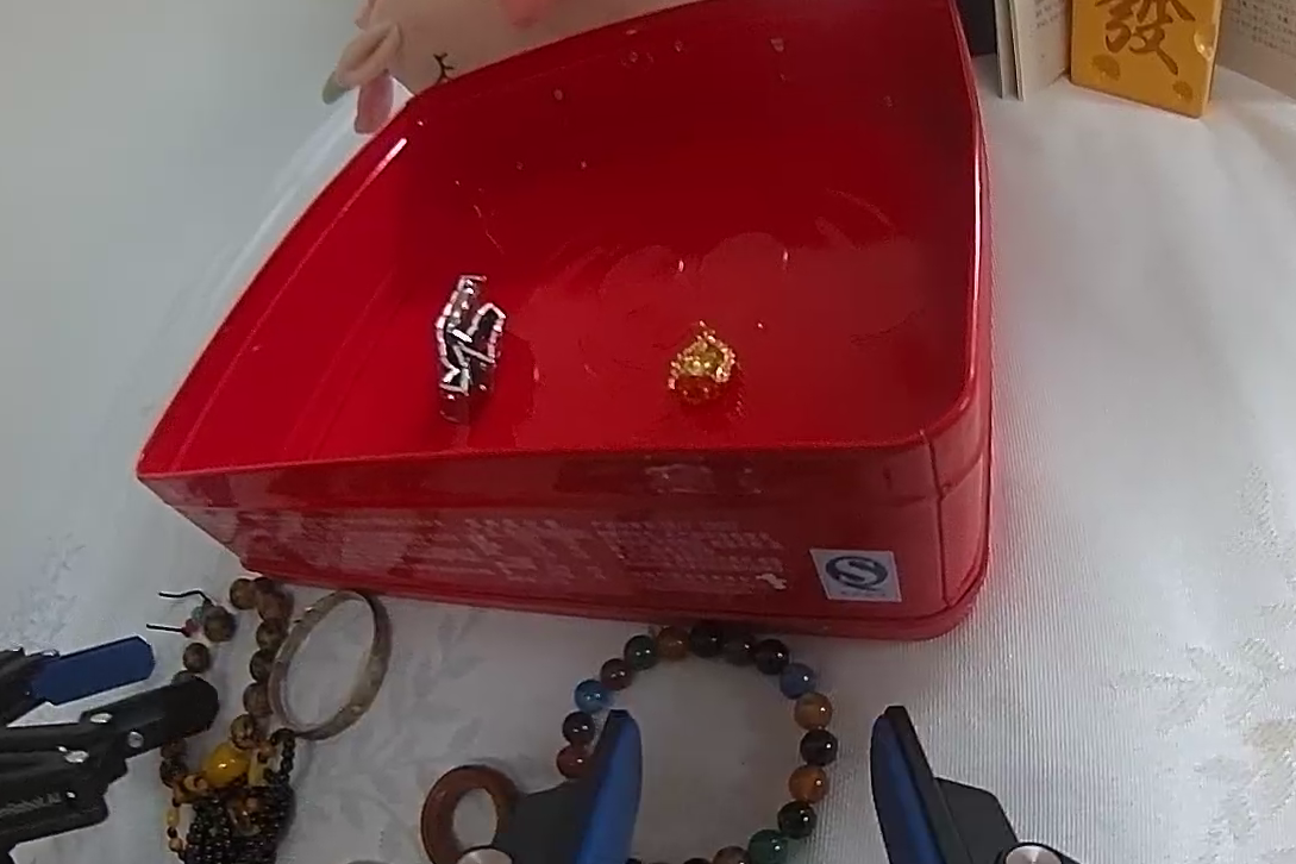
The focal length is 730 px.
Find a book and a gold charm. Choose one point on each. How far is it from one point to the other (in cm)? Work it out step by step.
Book: pixel (1281, 48), depth: about 21.5 cm
Gold charm: pixel (706, 364), depth: about 20.1 cm
Gap in the image plane: about 31.7 cm
Depth gap = 21.5 - 20.1 = 1.4 cm
Distance = sqrt(gap in the image plane^2 + depth gap^2) = sqrt(31.7^2 + 1.4^2) = 31.7 cm
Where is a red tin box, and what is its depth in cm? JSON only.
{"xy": [771, 166], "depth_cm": 26.3}
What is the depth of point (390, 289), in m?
0.283
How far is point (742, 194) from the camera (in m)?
0.257
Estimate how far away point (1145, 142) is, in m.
0.224
